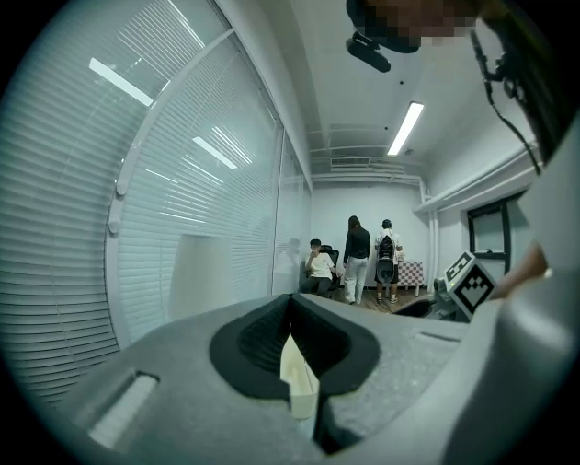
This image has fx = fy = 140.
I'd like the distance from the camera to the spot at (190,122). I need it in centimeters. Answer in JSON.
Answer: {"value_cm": 37}
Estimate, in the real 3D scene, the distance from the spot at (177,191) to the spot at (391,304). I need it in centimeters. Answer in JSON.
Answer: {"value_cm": 322}
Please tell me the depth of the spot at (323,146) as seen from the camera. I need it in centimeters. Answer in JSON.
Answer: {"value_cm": 290}
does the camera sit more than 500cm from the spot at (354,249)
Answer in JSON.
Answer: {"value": false}
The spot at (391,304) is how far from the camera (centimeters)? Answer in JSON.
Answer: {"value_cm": 211}
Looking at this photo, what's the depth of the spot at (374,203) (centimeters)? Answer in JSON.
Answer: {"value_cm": 316}
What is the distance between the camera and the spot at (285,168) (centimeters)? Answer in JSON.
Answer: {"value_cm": 145}
